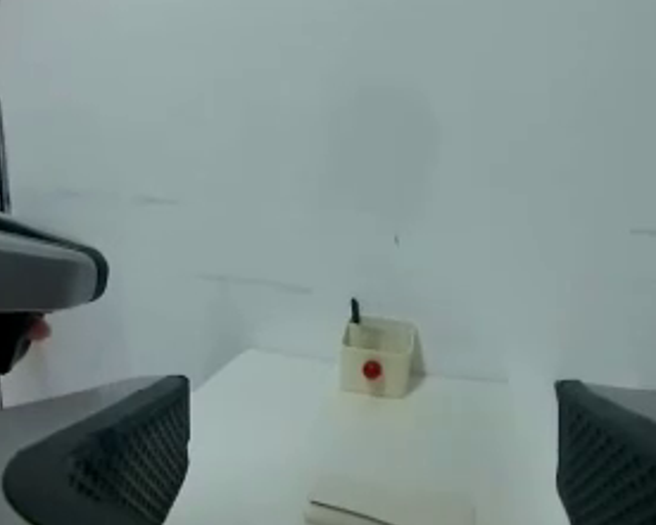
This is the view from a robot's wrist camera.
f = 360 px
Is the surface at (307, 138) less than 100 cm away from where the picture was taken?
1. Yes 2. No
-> 1
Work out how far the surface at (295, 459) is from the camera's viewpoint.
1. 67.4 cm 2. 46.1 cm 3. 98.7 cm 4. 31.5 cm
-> 2
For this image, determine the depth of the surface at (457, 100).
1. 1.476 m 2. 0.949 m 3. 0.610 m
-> 3
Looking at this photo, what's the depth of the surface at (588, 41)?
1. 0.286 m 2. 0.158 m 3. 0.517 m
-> 3
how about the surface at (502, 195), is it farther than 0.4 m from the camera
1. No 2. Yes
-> 2
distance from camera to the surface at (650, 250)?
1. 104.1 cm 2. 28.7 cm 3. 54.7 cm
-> 3
